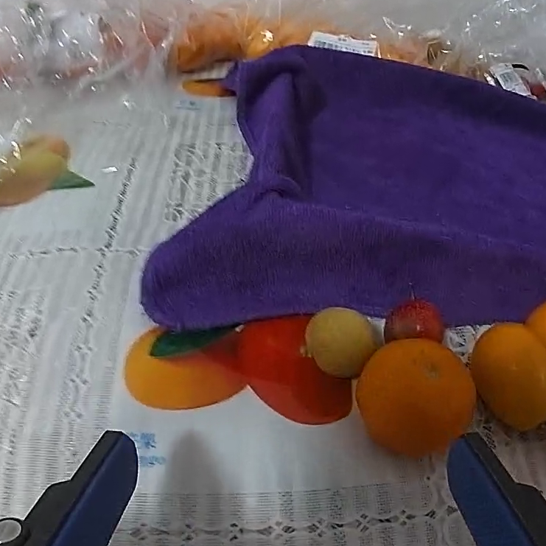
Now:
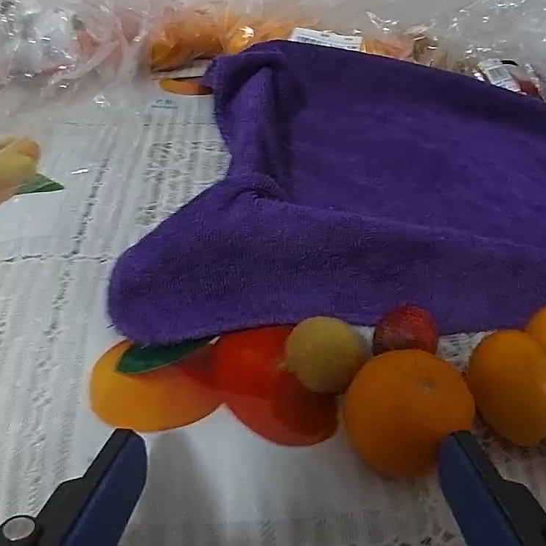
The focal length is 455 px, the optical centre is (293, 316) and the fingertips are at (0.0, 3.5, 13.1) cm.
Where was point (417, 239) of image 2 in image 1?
[427, 238]
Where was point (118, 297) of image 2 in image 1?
[151, 287]
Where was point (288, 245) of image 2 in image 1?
[307, 241]
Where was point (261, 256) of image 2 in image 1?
[283, 251]
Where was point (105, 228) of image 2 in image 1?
[136, 224]
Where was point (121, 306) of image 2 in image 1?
[154, 295]
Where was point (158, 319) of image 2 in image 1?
[188, 308]
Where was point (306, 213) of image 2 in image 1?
[324, 212]
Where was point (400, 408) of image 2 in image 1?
[408, 393]
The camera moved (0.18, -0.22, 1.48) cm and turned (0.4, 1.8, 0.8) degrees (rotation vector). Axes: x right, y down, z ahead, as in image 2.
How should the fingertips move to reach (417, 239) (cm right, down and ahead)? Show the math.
In image 1: (427, 238)
Lens distortion: small
With the camera's turn undone = (427, 238) rotated by (-0.4, -1.8, -0.8) degrees = (410, 240)
Parallax in x = 410 − 417 = -7 px, too small to triangulate
Depth by eye ≈ 15.4 cm
Right of the camera ≈ 4.4 cm
Down from the camera ≈ -2.7 cm
Offset = (right, down, depth) − fingertips = (4.4, -2.7, 15.4) − (0.0, 3.5, 13.1) = (4.4, -6.2, 2.3) cm
Between the fingers? no
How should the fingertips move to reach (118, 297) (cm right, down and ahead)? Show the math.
In image 1: (151, 287)
Lens distortion: too large to triangulate
Depth by eye ≈ 14.9 cm
Right of the camera ≈ -6.1 cm
Down from the camera ≈ -0.7 cm
Offset = (right, down, depth) − fingertips = (-6.1, -0.7, 14.9) − (0.0, 3.5, 13.1) = (-6.1, -4.2, 1.8) cm
Between the fingers? no
